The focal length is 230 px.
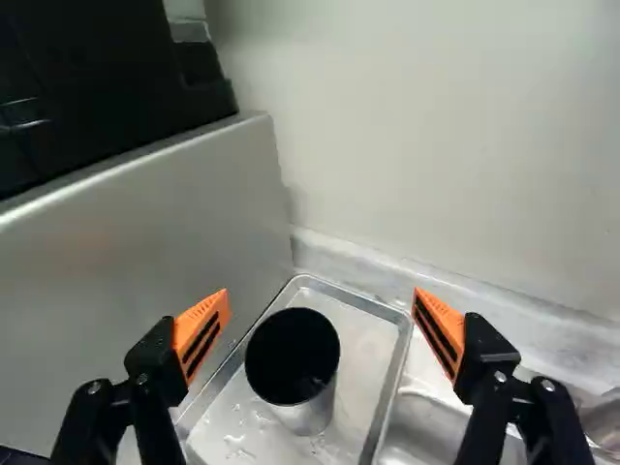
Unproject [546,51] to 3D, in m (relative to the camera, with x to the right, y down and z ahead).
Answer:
(0.201, -0.167, 0.193)

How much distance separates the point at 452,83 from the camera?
0.783ft

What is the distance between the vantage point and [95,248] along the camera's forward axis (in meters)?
0.163

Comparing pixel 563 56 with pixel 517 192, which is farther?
pixel 517 192

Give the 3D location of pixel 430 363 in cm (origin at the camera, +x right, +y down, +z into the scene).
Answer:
(17.5, 19.0, 35.9)

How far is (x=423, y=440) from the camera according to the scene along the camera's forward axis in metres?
0.306

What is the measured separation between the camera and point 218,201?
249mm

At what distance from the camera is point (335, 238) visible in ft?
1.460

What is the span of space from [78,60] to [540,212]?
44.4cm

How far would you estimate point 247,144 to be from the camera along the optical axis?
0.859 ft

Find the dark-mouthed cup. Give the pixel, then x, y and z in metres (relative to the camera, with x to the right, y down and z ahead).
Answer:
(292, 358), at (-0.033, 0.148, 0.291)

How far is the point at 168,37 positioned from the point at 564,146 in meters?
0.385

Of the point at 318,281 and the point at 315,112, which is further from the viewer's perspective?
the point at 318,281

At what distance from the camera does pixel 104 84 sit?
0.161 metres

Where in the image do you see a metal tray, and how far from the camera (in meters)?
(365, 349), 0.378 meters

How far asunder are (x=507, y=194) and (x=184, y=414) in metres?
0.483

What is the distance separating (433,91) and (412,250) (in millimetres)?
224

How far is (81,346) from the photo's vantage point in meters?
0.171

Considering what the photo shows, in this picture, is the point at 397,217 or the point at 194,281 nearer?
the point at 194,281
